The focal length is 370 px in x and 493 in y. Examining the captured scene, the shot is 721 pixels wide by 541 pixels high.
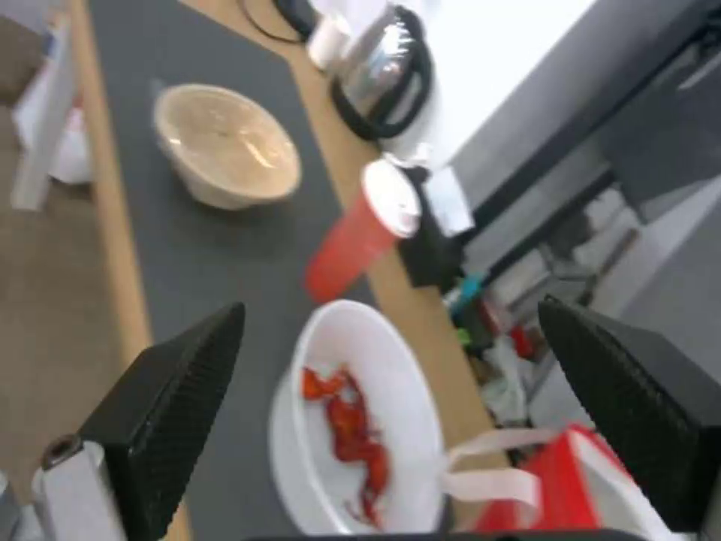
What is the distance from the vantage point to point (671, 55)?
0.707 m

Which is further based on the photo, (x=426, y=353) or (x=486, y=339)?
(x=486, y=339)

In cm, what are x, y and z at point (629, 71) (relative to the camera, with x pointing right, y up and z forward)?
(54.8, 30.6, 74.0)

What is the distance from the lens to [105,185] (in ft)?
1.362

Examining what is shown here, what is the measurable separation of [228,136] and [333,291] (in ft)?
0.781

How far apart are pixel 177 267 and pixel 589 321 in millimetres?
441

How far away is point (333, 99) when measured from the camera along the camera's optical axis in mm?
918

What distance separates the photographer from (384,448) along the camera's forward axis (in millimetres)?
520

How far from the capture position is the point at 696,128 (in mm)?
712

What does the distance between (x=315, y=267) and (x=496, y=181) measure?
0.658 metres

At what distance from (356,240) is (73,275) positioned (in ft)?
3.454

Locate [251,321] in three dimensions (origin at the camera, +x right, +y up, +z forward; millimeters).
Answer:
(-146, -51, 480)

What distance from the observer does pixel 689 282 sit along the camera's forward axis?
54.49 inches

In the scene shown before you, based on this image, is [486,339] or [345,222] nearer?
[345,222]

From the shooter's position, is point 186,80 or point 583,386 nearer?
point 583,386

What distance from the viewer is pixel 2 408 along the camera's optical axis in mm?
878

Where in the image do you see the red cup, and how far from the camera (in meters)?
[360,228], 0.486 meters

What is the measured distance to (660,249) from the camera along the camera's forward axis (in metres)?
2.263
